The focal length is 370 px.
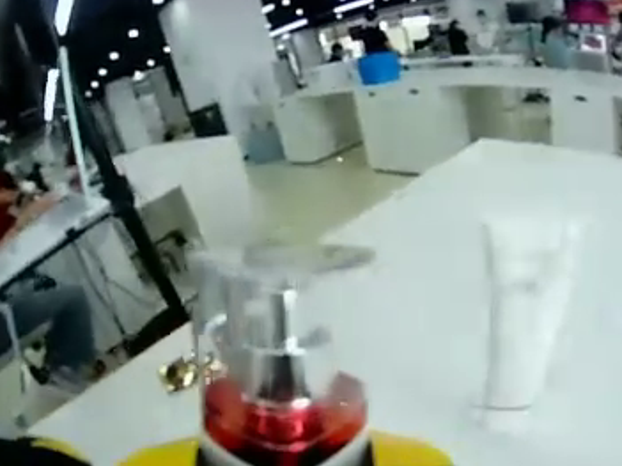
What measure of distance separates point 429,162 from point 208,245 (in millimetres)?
1709

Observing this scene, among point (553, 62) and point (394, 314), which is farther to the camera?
point (553, 62)

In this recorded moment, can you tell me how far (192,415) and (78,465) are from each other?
7.31 inches

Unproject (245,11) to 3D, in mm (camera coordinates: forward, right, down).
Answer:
(4085, -771, -2855)

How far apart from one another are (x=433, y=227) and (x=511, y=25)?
547.5 cm

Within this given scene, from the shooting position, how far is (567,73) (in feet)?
7.12

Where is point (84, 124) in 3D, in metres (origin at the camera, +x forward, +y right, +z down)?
(0.570, -0.408, -0.211)

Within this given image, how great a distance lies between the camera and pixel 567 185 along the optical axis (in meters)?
0.58

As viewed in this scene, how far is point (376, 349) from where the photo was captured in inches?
14.29

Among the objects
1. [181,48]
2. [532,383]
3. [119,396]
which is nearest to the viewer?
[532,383]

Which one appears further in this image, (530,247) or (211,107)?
(211,107)

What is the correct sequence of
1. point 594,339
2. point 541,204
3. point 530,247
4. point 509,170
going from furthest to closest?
point 509,170 → point 541,204 → point 594,339 → point 530,247

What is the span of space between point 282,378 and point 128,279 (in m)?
1.88

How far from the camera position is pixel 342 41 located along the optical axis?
5188 mm

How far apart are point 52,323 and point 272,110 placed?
3367mm

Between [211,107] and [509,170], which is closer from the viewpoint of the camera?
[509,170]

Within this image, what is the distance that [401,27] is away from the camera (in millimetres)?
5334

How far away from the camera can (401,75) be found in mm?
3060

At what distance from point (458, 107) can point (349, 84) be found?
99.3 cm

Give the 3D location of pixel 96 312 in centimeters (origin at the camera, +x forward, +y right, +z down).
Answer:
(157.3, -104.9, 37.1)

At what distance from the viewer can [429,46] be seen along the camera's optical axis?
529.6 centimetres

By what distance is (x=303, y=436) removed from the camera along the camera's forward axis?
7.3 cm

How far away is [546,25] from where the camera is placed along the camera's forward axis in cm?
293.7
